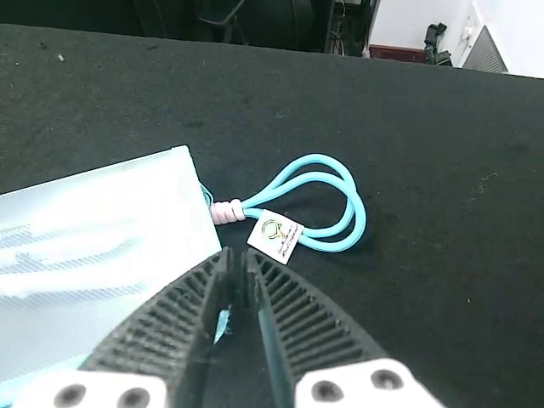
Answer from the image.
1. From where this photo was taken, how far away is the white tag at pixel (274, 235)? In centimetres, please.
24
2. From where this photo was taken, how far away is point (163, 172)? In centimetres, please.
26
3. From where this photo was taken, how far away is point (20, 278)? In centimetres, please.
22
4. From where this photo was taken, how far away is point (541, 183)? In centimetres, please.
27
